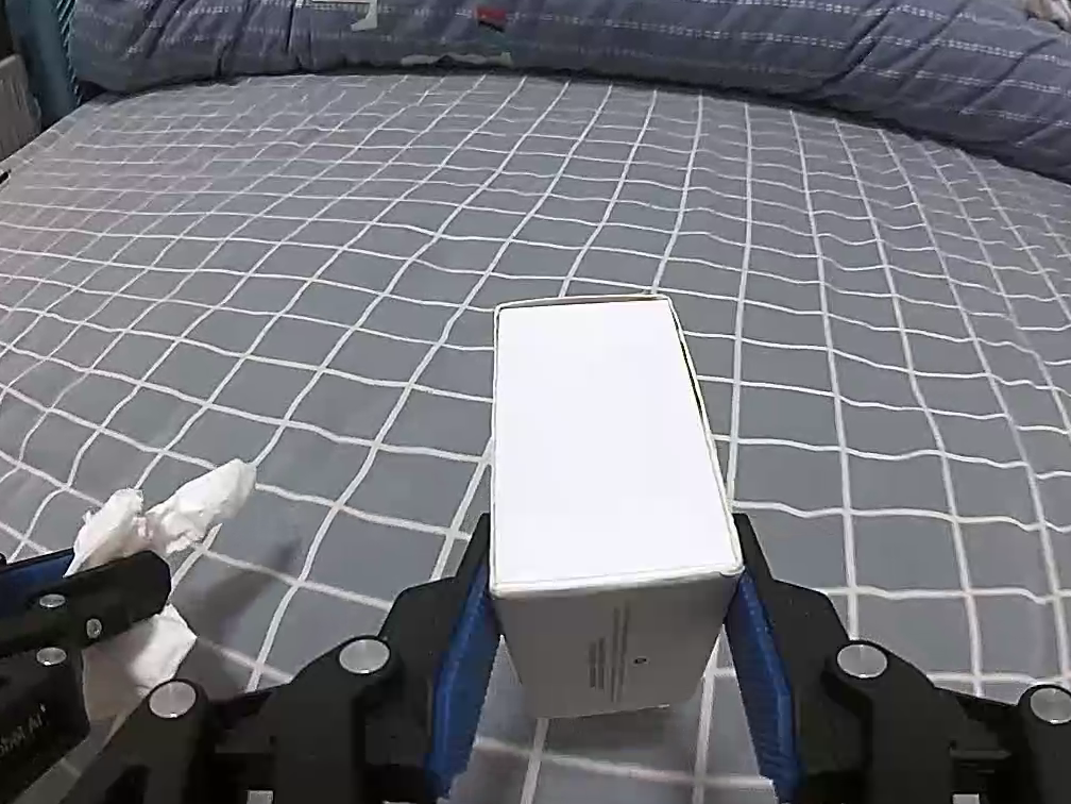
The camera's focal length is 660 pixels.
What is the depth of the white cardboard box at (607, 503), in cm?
10.6
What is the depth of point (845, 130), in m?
0.629
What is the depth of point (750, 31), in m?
0.592
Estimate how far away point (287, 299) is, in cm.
34.3
